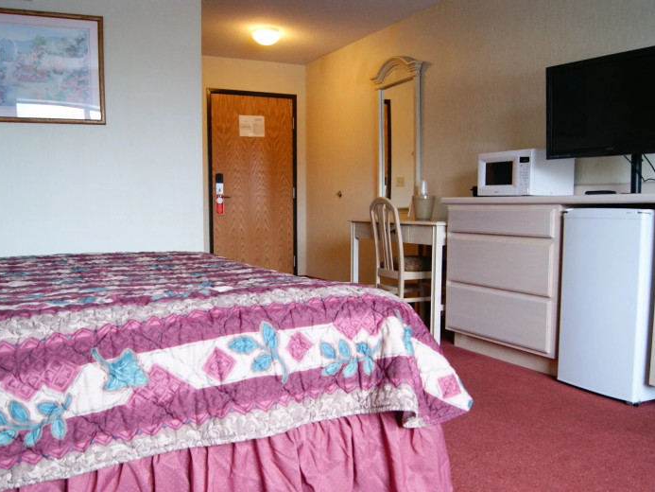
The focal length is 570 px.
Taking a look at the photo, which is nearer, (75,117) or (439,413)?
(439,413)

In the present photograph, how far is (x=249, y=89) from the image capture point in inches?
236

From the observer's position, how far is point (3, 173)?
3.13 meters

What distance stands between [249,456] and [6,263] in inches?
61.3

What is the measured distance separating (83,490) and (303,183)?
536 cm

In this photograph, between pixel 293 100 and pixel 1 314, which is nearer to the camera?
pixel 1 314

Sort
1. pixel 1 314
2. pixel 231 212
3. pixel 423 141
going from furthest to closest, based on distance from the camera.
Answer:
1. pixel 231 212
2. pixel 423 141
3. pixel 1 314

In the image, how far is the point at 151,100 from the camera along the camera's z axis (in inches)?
135

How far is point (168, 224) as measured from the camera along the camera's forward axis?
11.5 feet

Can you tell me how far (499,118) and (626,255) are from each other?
1520mm

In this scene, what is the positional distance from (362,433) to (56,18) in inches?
116

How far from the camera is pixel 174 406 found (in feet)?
3.84

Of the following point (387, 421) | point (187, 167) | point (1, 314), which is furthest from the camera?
point (187, 167)

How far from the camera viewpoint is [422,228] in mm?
3588

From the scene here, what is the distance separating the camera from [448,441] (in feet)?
6.69

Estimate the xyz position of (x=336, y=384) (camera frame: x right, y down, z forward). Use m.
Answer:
(0.02, 0.32, 1.34)

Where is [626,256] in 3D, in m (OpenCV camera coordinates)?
(1.26, 0.05, 2.42)

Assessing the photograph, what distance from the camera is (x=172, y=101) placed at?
137 inches

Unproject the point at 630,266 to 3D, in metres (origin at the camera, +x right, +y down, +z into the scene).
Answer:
(1.28, 0.09, 2.41)

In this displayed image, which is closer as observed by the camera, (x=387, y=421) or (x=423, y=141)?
(x=387, y=421)

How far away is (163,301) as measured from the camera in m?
1.29

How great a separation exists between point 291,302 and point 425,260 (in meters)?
2.51

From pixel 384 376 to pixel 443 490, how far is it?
32 centimetres
